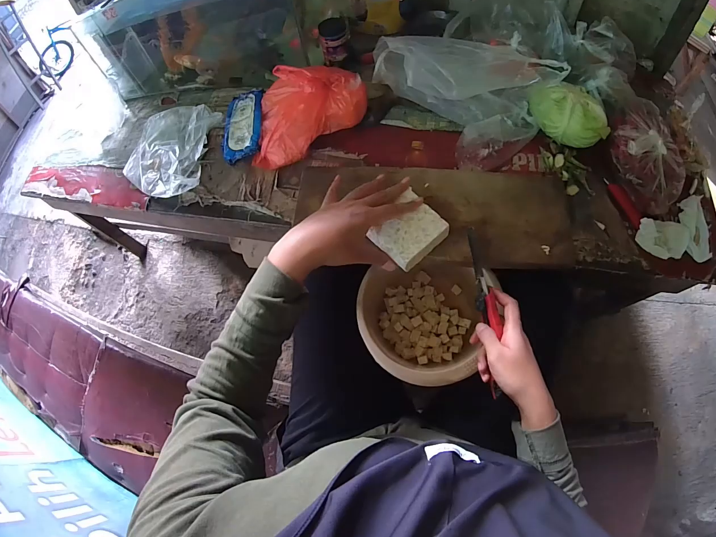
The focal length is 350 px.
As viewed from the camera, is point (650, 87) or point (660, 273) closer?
point (660, 273)

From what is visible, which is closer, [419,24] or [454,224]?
[454,224]

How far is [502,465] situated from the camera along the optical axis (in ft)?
0.83

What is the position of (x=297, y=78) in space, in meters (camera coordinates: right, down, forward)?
(-0.104, -0.303, 0.495)

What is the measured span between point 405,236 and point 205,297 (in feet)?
3.46

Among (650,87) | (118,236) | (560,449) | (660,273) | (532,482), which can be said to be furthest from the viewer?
(118,236)

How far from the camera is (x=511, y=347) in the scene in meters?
0.36

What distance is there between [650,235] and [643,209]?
49 mm

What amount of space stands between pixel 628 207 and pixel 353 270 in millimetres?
500

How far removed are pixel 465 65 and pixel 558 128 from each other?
0.618ft

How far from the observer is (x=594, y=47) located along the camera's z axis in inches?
17.75

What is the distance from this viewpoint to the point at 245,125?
0.56 metres

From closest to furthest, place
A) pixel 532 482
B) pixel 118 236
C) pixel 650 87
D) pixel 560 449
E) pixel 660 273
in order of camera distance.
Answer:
pixel 532 482 < pixel 560 449 < pixel 660 273 < pixel 650 87 < pixel 118 236

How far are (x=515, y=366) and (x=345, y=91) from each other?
46.0 cm

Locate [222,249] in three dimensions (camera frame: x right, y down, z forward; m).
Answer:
(-0.538, -0.070, 1.301)

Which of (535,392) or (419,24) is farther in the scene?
(419,24)

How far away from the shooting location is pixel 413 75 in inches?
19.29

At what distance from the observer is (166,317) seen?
1260 millimetres

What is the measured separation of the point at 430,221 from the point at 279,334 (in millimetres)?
240

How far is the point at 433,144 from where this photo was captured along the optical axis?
57.0 centimetres

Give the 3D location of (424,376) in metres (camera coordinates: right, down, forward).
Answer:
(0.092, 0.156, 0.476)

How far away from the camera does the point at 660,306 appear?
1.01 metres

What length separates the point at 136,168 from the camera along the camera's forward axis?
60.7 cm
